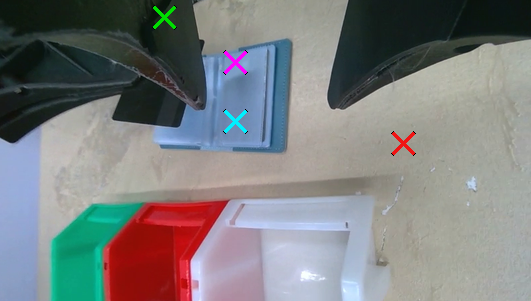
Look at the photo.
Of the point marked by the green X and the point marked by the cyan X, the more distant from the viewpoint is the point marked by the cyan X.
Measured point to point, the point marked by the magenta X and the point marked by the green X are 21 cm apart.
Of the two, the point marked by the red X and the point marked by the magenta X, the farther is the point marked by the magenta X.
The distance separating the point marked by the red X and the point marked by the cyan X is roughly 15 cm.
